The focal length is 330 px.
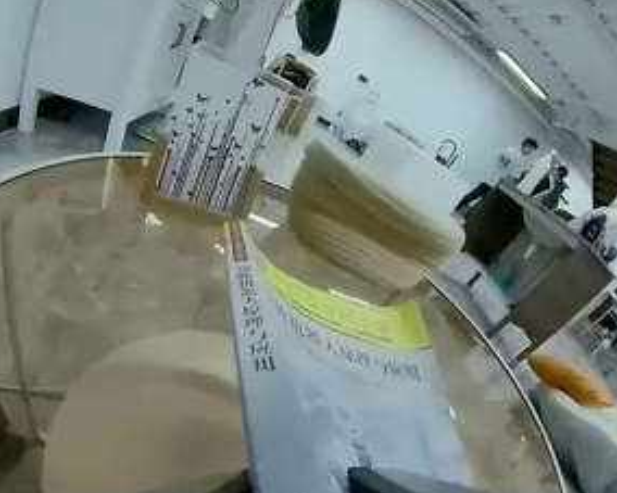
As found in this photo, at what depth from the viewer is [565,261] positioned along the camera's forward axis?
4.628 ft

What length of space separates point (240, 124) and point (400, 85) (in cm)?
619.0

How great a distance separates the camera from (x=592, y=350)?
11.153 feet

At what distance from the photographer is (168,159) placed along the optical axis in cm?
27.1

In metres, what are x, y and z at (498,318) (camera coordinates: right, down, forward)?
(1.318, 0.461, 2.047)

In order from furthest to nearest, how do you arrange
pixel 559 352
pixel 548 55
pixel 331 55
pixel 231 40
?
pixel 331 55 → pixel 548 55 → pixel 559 352 → pixel 231 40

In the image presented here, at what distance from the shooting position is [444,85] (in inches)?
217.57

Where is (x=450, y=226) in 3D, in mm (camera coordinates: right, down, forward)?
(151, -24, 337)

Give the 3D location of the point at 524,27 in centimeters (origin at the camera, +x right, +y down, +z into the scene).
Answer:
(294.8, -317.1, 381.0)

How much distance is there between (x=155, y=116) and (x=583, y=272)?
2.45 m

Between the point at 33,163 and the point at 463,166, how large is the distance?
263.28 inches

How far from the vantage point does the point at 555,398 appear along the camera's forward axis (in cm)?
114.7

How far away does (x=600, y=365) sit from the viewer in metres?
3.23

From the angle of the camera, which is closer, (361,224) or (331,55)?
(361,224)

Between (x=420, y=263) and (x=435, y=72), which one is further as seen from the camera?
(x=435, y=72)

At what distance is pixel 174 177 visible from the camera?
0.28 meters

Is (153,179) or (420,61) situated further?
(420,61)

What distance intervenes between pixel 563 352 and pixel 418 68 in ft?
16.43

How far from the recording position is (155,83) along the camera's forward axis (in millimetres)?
1362

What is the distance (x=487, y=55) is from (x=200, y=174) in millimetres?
6776

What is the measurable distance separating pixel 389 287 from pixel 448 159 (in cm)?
409.6

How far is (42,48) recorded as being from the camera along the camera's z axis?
984mm

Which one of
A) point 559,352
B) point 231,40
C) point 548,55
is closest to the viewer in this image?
point 231,40
